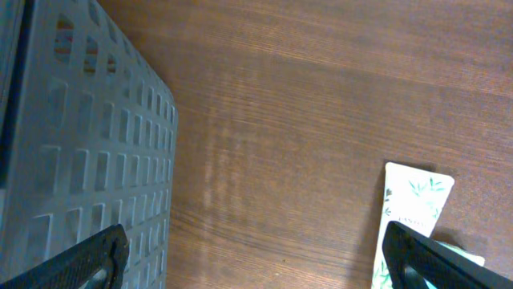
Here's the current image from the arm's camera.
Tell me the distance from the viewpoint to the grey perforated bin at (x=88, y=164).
16.6 centimetres.
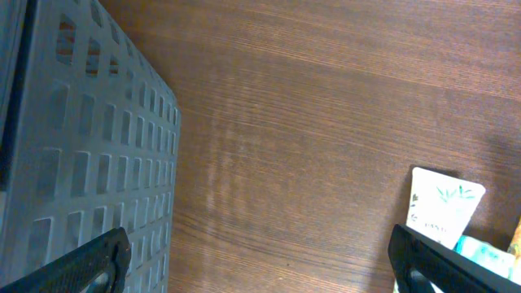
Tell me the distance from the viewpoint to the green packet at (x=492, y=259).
30.0 centimetres.
